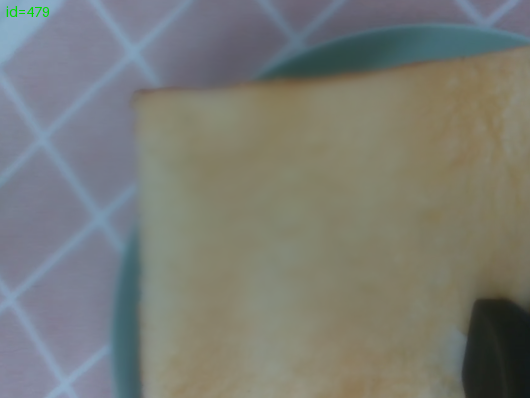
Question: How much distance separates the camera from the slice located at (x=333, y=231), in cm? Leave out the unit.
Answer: 11.5

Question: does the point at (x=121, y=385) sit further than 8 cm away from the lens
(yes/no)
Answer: Yes

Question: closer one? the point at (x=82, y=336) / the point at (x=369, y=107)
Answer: point at (x=369, y=107)

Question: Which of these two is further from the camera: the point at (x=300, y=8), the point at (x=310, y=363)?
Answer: point at (x=300, y=8)

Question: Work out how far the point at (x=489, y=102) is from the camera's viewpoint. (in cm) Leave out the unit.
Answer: 10.6

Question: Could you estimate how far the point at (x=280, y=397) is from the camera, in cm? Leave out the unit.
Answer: 11.8

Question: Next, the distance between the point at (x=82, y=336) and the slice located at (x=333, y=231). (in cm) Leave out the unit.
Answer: 13.3

